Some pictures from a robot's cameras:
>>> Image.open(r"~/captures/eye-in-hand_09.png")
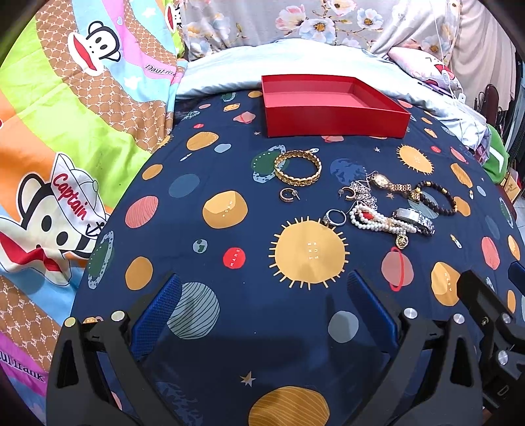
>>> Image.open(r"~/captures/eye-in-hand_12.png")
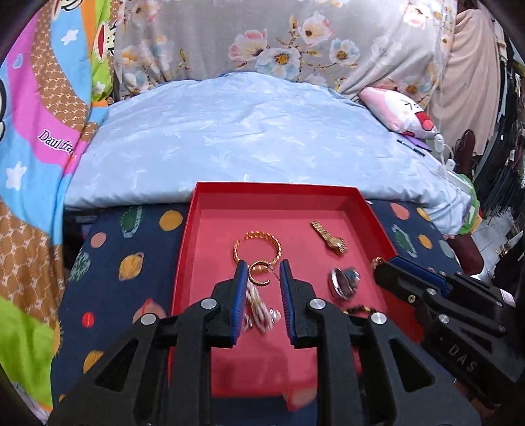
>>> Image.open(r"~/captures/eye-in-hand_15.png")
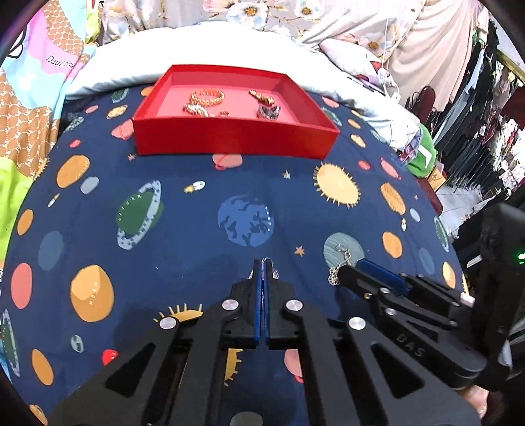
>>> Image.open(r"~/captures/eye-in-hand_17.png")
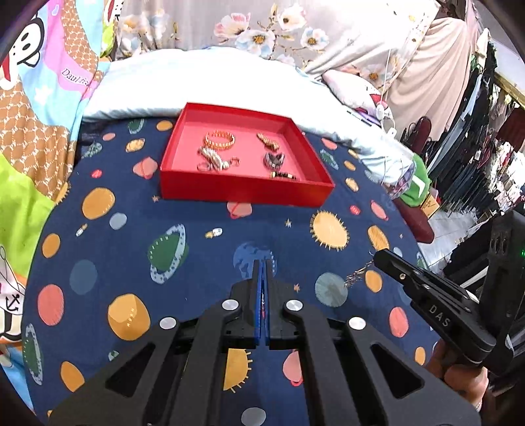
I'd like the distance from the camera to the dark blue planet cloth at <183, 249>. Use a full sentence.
The distance between the camera and the dark blue planet cloth at <183, 249> comes out to 8 inches.

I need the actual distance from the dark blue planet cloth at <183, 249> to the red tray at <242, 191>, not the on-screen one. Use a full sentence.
The actual distance between the dark blue planet cloth at <183, 249> and the red tray at <242, 191> is close to 4 inches.

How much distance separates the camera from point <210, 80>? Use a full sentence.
Along the camera's viewing axis, point <210, 80> is 21 inches out.

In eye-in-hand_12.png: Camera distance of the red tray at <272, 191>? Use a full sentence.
The red tray at <272, 191> is at a depth of 11 inches.

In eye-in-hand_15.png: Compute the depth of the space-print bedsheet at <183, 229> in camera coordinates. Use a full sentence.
The depth of the space-print bedsheet at <183, 229> is 6 inches.

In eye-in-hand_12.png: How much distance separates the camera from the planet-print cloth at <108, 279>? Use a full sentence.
The planet-print cloth at <108, 279> appears at a camera distance of 7 inches.

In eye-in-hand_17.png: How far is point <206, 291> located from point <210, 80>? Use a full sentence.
A string stretched from point <206, 291> to point <210, 80> would measure 24 inches.

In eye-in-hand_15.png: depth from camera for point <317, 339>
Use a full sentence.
Measured from the camera, point <317, 339> is 2 inches away.

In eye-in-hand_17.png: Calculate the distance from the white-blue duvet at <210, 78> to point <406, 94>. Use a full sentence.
The distance separating the white-blue duvet at <210, 78> and point <406, 94> is roughly 49 inches.

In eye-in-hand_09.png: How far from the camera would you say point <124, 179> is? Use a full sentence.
The camera is separated from point <124, 179> by 12 inches.

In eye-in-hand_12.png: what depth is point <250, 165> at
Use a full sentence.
The distance between the lens and point <250, 165> is 13 inches.

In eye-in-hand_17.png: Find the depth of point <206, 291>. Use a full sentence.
The distance between the camera and point <206, 291> comes out to 7 inches.

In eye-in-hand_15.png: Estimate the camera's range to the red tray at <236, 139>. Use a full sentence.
The estimated depth of the red tray at <236, 139> from the camera is 8 inches.

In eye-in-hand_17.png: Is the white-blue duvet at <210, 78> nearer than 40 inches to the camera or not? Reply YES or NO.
YES

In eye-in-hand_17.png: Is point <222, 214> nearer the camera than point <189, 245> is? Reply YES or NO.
NO

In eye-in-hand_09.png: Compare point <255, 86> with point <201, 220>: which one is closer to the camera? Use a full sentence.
When point <255, 86> and point <201, 220> are compared by distance to the camera, the closer is point <201, 220>.

